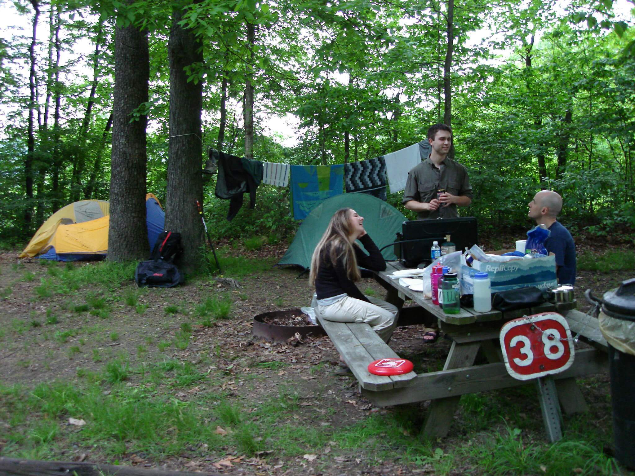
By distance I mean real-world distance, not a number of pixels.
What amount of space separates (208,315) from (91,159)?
9.76m

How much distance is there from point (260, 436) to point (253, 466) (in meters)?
0.29

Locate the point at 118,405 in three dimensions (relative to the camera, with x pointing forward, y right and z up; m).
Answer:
(3.25, -1.30, -1.10)

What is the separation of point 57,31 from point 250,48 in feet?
30.4

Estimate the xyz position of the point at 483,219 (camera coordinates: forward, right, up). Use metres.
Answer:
(10.21, 3.41, 0.37)

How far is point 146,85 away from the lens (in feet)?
26.0

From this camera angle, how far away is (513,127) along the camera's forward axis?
10.0m

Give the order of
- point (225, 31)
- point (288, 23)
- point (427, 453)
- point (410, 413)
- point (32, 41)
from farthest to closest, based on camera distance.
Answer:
point (32, 41), point (288, 23), point (225, 31), point (410, 413), point (427, 453)

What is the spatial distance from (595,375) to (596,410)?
0.56 m

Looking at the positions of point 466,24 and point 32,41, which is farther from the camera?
point 32,41

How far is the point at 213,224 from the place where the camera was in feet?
37.9

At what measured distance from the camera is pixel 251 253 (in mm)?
10016

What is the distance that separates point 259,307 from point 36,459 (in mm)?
3354

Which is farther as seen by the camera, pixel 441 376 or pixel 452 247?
pixel 452 247

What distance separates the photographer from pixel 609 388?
3.23 m

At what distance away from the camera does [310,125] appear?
9.96m

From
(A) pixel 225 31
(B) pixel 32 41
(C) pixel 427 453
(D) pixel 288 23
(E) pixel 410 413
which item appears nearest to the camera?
(C) pixel 427 453

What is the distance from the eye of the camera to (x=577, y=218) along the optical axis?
1007 centimetres

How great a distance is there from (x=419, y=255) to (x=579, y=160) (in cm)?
791

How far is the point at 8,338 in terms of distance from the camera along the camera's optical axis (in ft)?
16.1

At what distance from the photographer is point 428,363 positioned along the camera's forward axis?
397cm

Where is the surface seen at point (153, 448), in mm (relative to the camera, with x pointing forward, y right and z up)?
(2777, -915, -1176)

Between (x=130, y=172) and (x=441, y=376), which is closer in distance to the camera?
(x=441, y=376)
